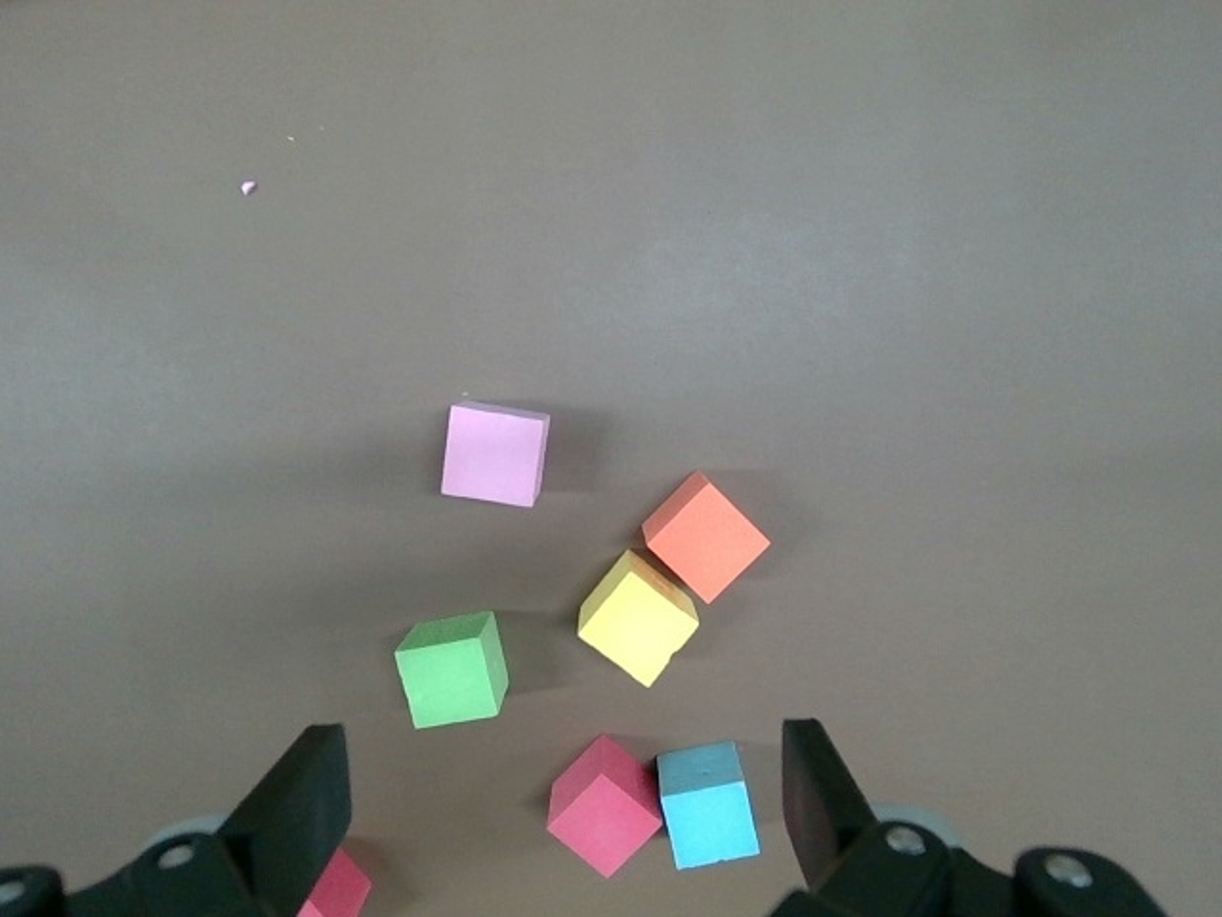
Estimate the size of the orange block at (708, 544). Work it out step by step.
Actual size ≈ 7.2 cm
Edges: (665, 501), (738, 573)
Size in the image = √((738 − 665)² + (573 − 501)²) = 103 px
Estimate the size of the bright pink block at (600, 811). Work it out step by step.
Actual size ≈ 8.1 cm
Edges: (567, 845), (645, 767)
Size in the image = √((645 − 567)² + (845 − 767)²) = 110 px
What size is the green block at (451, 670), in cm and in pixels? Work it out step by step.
Actual size ≈ 7.4 cm
Edges: (401, 679), (505, 661)
Size in the image = √((505 − 401)² + (679 − 661)²) = 106 px
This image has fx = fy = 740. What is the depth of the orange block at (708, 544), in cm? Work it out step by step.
Distance from the camera = focal length × actual size / size in the image = 740 × 7.2 / 103 = 51.7 cm
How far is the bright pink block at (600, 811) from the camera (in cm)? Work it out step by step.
Distance from the camera = focal length × actual size / size in the image = 740 × 8.1 / 110 = 54.5 cm
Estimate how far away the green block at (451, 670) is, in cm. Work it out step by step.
Distance from the camera = focal length × actual size / size in the image = 740 × 7.4 / 106 = 51.7 cm
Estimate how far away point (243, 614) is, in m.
0.561
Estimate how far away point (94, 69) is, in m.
0.507
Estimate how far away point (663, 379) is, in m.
0.539
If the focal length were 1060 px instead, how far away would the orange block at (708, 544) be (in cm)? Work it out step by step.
Distance from the camera = focal length × actual size / size in the image = 1060 × 7.2 / 103 = 74.1 cm
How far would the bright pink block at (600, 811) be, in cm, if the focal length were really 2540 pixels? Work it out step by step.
Distance from the camera = focal length × actual size / size in the image = 2540 × 8.1 / 110 = 187.0 cm
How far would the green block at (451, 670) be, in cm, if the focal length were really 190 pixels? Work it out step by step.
Distance from the camera = focal length × actual size / size in the image = 190 × 7.4 / 106 = 13.3 cm
